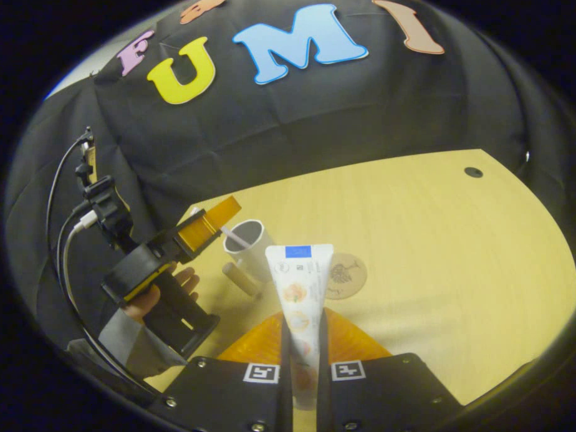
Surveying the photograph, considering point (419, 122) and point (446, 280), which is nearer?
point (446, 280)

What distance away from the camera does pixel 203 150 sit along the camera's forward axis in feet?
2.187

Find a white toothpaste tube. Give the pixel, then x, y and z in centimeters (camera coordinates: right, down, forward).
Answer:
(299, 275), at (0.6, 3.7, 10.3)

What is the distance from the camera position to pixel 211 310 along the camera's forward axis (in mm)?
323

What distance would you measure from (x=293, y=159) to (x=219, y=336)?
590 mm

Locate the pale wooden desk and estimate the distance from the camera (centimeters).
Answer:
(432, 257), 25.1 centimeters

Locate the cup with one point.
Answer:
(249, 244)

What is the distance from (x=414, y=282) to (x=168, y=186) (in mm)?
969

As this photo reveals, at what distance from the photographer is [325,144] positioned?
22.39 inches

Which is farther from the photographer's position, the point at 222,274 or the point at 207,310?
the point at 222,274

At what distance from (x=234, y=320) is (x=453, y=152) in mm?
775

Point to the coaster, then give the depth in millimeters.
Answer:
[344, 275], 294 millimeters

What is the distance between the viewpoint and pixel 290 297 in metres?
0.107

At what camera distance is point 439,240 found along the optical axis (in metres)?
0.267

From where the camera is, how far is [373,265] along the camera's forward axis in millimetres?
289

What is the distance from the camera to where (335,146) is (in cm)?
56.4

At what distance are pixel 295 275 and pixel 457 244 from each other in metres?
0.313

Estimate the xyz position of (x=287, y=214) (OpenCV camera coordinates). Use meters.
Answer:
(-0.002, -0.003, 0.485)

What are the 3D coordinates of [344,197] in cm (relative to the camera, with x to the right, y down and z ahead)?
(13.4, -5.0, 46.2)

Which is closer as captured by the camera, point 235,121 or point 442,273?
point 442,273

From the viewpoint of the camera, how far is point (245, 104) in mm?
534
